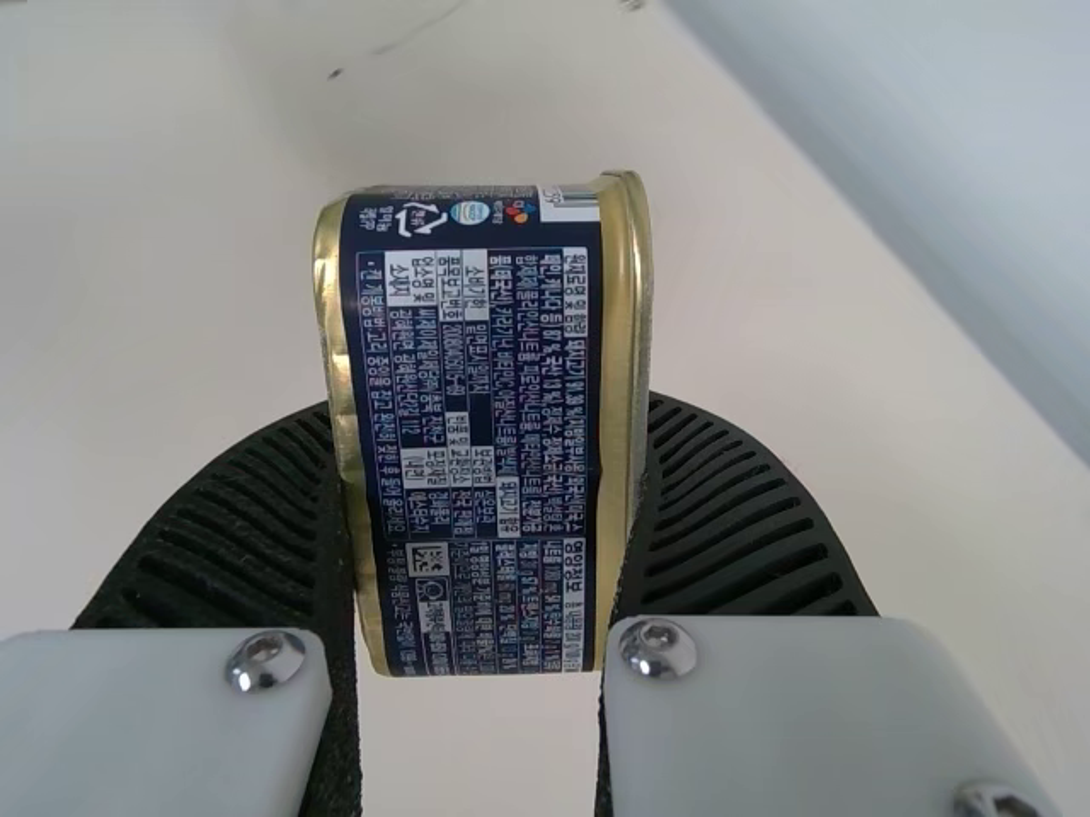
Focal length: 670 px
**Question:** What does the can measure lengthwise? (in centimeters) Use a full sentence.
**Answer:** The longest visible dimension of the can is 7.7 cm.

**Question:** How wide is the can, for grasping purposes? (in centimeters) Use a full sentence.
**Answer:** To grasp the can, the gripper must open about 4.5 cm.

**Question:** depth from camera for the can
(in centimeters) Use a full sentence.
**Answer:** From where the picture was taken, the can is about 9.6 cm away.

